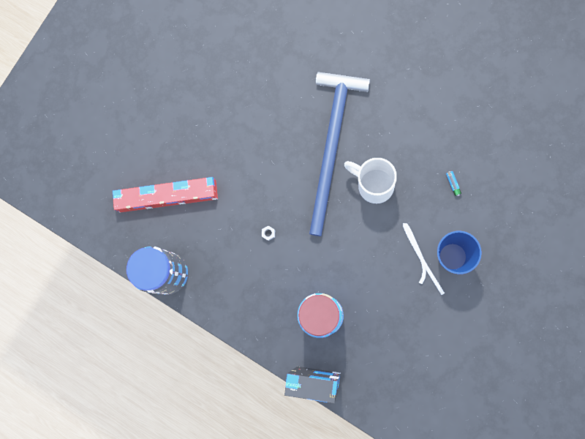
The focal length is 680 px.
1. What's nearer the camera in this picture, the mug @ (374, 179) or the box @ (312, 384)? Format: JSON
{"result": "box"}
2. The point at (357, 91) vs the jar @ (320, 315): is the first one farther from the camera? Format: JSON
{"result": true}
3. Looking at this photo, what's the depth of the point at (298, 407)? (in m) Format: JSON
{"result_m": 2.2}
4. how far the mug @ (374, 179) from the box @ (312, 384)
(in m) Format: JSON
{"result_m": 0.4}
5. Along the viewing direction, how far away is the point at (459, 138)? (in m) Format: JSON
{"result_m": 1.4}
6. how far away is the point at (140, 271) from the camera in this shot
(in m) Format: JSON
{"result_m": 1.3}
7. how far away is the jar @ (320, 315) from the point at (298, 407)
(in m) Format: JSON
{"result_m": 1.1}
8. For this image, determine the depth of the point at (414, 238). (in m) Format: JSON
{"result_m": 1.4}
